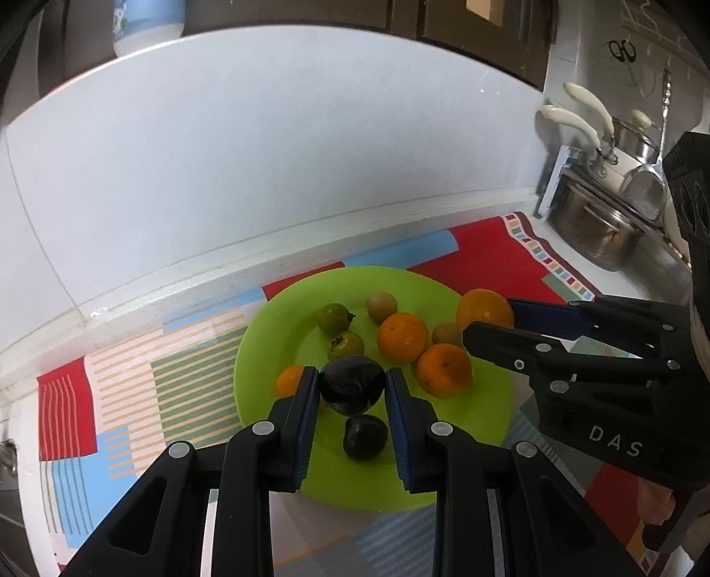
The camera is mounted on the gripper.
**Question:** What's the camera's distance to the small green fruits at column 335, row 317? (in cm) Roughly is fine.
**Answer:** Depth: 23 centimeters.

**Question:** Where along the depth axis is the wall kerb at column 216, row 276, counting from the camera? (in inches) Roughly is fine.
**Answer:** It's 9 inches away.

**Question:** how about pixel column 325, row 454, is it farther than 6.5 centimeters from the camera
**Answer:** Yes

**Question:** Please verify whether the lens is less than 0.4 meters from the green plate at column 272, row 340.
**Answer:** Yes

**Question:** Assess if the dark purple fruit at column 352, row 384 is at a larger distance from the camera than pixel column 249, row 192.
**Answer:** No

